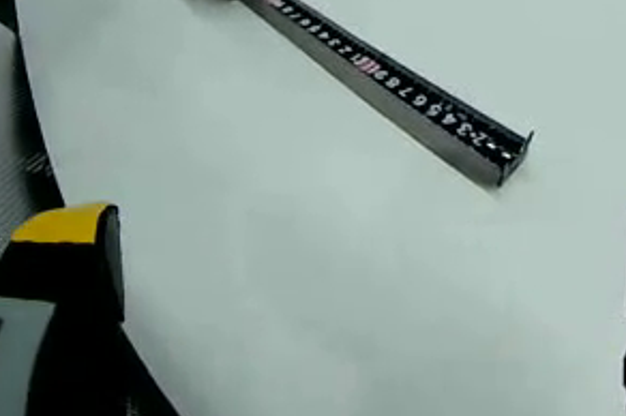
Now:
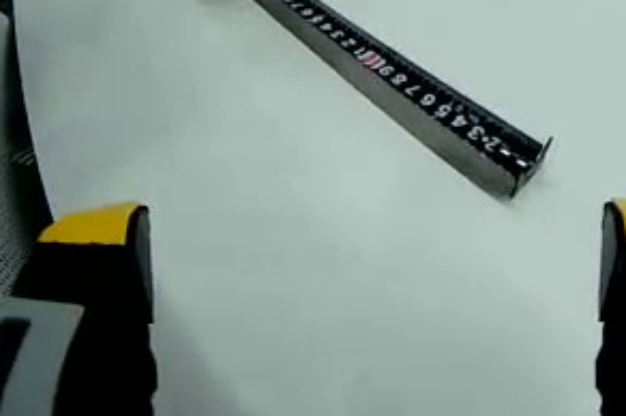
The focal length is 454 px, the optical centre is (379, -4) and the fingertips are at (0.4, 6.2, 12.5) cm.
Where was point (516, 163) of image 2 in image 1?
[501, 155]
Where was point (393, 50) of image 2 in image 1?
[386, 55]
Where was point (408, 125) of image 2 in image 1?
[404, 125]
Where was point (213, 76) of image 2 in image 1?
[218, 84]
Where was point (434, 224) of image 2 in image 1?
[428, 213]
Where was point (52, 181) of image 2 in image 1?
[69, 189]
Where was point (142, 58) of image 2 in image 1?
[149, 69]
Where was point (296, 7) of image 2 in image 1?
[295, 17]
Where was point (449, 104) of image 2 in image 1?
[439, 103]
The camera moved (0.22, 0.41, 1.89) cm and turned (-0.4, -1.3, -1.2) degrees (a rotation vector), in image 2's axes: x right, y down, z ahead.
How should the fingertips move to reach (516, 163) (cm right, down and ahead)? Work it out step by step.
Same point in image 1: (501, 155)
Lens distortion: too large to triangulate
Depth ≈ 18.0 cm
Right of the camera ≈ 5.9 cm
Down from the camera ≈ 7.2 cm
From the fingertips = (right, down, depth) - fingertips = (5.9, 7.2, 18.0) - (0.4, 6.2, 12.5) = (5.5, 1.0, 5.5) cm
Is that point where the fingertips would close? no
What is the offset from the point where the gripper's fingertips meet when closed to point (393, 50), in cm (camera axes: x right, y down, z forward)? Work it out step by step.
Same point in image 1: (386, 55)
Lens distortion: small
With the camera's turn undone = (386, 55) rotated by (0.4, 1.3, 1.2) degrees = (395, 52)
Disparity in x = 395 - 393 = 2 px, too small to triangulate
Depth ≈ 24.4 cm
Right of the camera = (x - centre x) × depth / focal length = (393 - 379) × 24.4 / 454 = 0.8 cm
Down from the camera = (y - centre y) × depth / focal length = (50 - (-4)) × 24.4 / 454 = 2.9 cm
From the fingertips = (right, down, depth) - fingertips = (0.8, 2.9, 24.4) - (0.4, 6.2, 12.5) = (0.4, -3.3, 11.9) cm
Is that point where the fingertips would close? no
